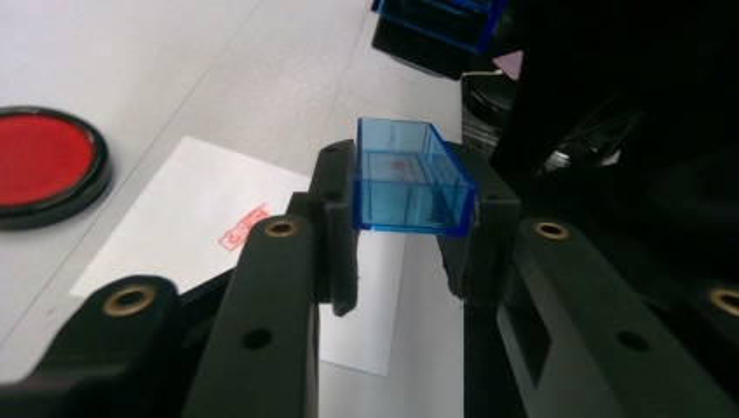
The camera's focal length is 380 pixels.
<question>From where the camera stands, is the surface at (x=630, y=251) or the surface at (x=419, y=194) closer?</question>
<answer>The surface at (x=419, y=194)</answer>
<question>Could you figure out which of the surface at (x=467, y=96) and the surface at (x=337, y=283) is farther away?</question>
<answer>The surface at (x=467, y=96)</answer>
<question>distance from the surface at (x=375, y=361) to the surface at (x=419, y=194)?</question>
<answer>127 mm</answer>
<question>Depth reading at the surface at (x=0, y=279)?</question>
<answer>160 mm</answer>
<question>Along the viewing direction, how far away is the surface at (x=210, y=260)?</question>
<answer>192 mm</answer>
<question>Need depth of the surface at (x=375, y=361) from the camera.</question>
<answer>188 mm</answer>
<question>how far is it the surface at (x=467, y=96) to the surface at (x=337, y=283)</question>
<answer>828 mm</answer>
